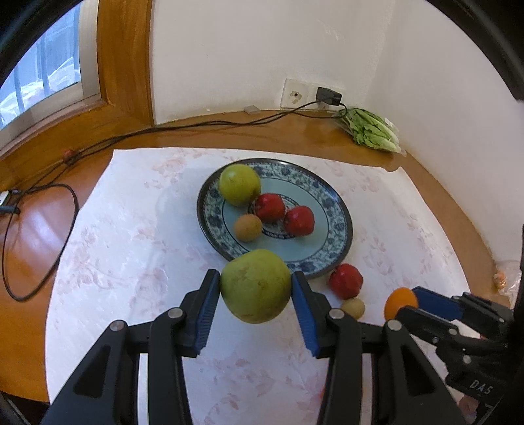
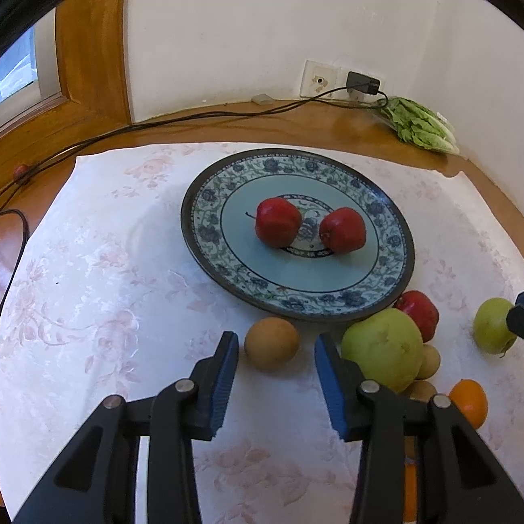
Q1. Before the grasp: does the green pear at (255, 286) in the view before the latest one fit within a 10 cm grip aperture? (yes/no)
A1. yes

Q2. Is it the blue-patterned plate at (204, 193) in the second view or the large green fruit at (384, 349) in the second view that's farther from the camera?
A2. The blue-patterned plate is the more distant one.

